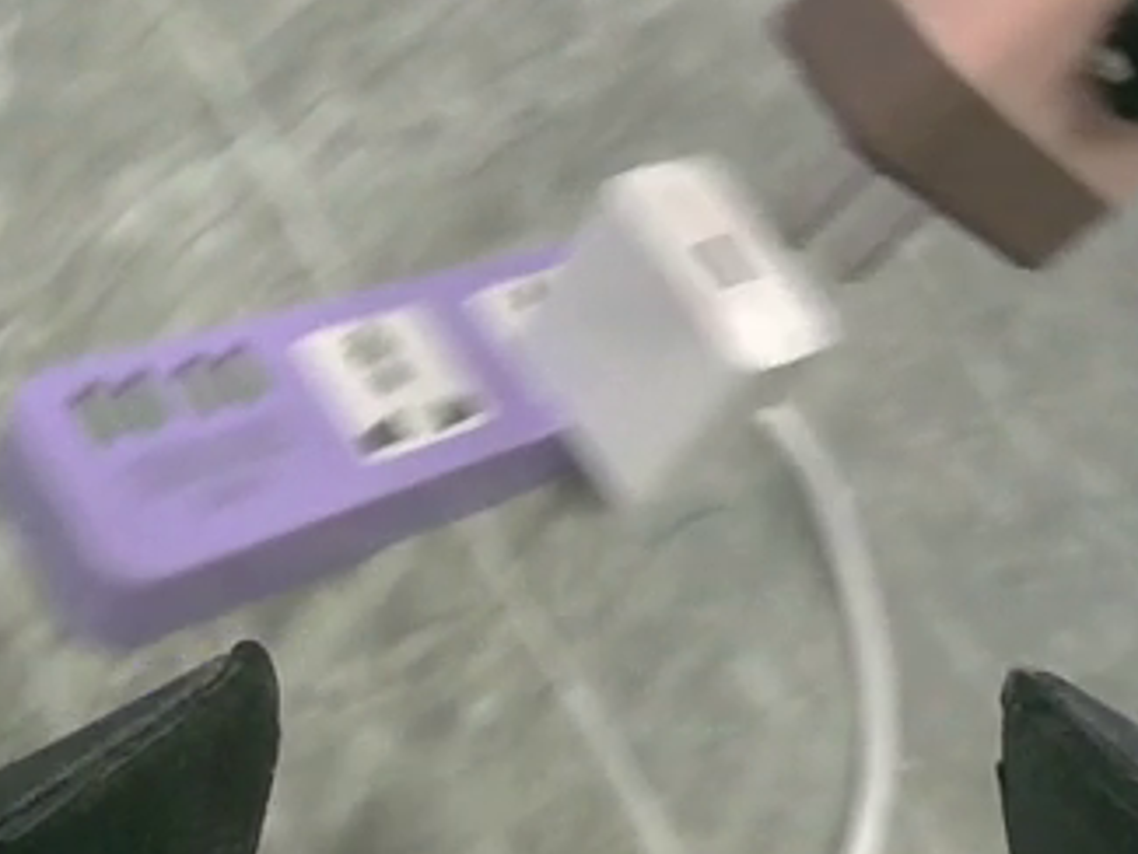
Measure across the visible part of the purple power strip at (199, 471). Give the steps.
Physical size ≈ 11.1 cm
Endpoints: (21, 531), (512, 368)
Apparent size = √((512 − 21)² + (531 − 368)²) = 517 px
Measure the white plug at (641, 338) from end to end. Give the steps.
Physical size ≈ 6.3 cm
Endpoints: (564, 413), (764, 222)
Apparent size = √((764 − 564)² + (413 − 222)²) = 277 px
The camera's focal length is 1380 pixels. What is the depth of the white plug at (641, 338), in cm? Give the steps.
Distance from the camera = focal length × physical size / apparent size = 1380 × 6.3 / 277 = 31.4 cm
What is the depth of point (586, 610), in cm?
33.7
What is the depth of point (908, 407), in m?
0.446
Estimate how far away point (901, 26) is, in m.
0.134
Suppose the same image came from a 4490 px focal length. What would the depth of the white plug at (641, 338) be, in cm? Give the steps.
Distance from the camera = focal length × physical size / apparent size = 4490 × 6.3 / 277 = 102.1 cm
